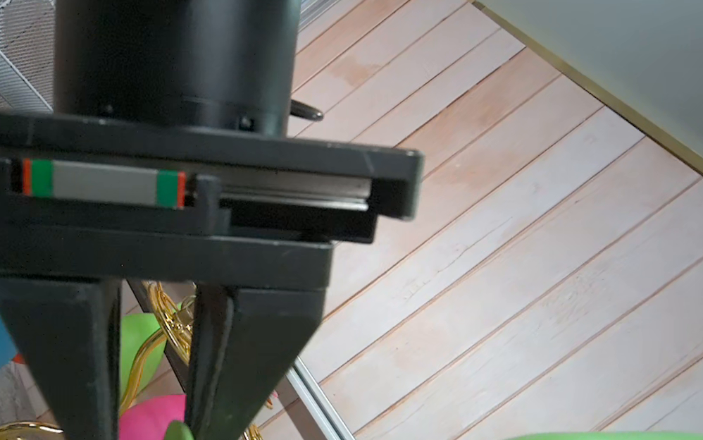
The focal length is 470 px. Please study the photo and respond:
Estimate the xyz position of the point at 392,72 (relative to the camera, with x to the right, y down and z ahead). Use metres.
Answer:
(0.053, -0.229, 0.871)

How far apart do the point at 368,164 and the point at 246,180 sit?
0.080 feet

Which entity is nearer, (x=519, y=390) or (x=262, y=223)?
(x=262, y=223)

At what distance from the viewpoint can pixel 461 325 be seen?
27.92 inches

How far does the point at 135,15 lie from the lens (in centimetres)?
8.1

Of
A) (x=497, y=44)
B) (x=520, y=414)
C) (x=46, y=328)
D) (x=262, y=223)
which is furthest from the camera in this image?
(x=497, y=44)

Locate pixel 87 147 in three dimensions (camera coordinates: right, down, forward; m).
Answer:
(-0.045, -0.012, 0.073)

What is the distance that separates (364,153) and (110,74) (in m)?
0.050

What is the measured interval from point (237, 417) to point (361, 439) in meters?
0.585

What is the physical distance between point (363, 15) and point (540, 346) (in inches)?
22.84

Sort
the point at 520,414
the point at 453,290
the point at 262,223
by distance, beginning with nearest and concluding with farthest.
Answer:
the point at 262,223 < the point at 520,414 < the point at 453,290

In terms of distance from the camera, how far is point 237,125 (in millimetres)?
91

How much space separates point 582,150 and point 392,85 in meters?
0.282

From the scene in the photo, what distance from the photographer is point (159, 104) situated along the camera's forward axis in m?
0.083

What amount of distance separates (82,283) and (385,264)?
67.4cm

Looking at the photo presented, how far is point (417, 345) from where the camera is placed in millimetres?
696

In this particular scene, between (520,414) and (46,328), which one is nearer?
(46,328)

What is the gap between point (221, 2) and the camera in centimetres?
8.6

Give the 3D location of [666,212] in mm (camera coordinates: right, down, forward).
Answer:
(384, -2, 778)

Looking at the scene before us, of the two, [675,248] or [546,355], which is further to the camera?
[675,248]

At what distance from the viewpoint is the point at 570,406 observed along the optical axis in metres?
0.670

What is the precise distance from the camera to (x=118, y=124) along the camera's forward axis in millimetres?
75

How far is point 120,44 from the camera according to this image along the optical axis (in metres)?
0.081
